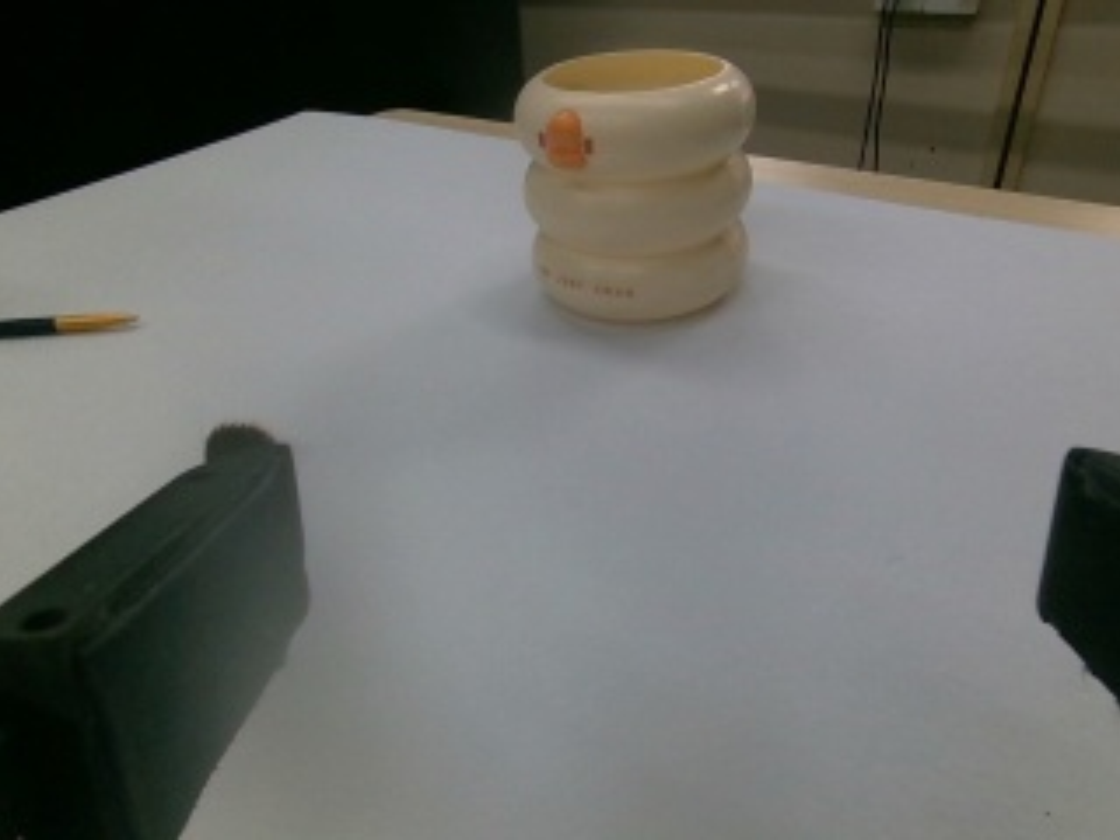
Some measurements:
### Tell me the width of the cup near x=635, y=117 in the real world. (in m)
About 0.097 metres

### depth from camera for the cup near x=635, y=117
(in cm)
About 29.1 centimetres

